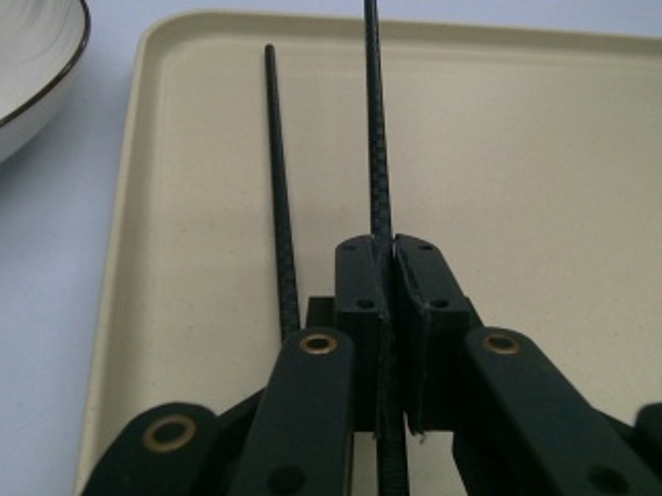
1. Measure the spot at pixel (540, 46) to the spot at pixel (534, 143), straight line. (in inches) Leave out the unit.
3.7
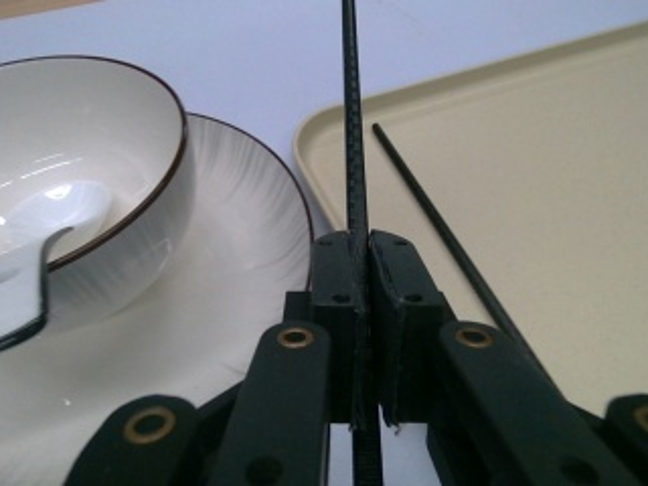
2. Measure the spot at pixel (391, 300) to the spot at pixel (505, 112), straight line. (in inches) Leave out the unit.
8.9
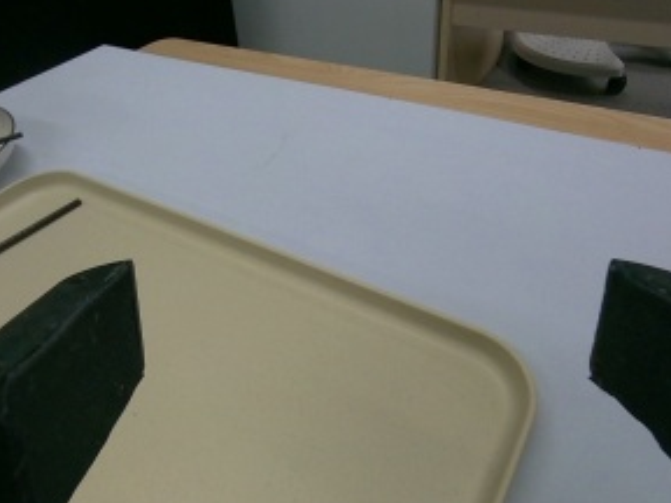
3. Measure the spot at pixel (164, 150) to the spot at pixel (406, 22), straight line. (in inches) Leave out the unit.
46.8
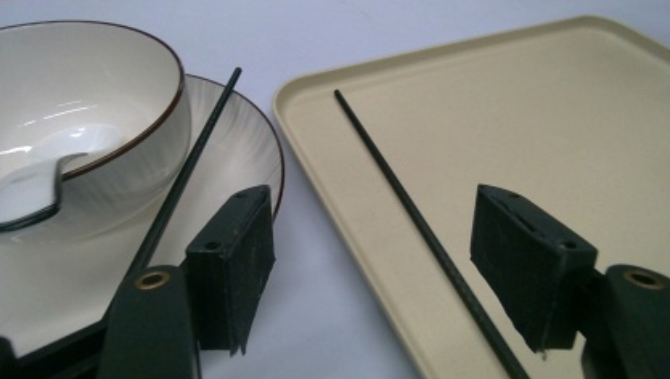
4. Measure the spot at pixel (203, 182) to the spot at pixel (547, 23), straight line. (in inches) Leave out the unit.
14.1
